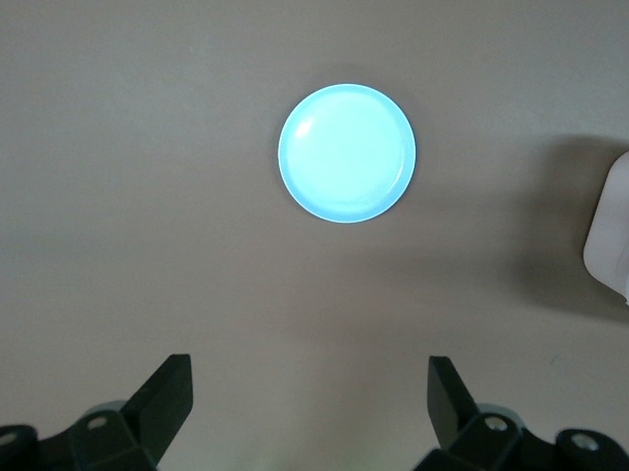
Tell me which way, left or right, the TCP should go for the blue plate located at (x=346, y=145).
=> Right.
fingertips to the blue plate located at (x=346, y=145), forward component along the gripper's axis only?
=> Approximately 40.5 cm.
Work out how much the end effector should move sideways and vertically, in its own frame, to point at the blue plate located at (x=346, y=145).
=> Right: 2.6 cm, up: 14.0 cm.
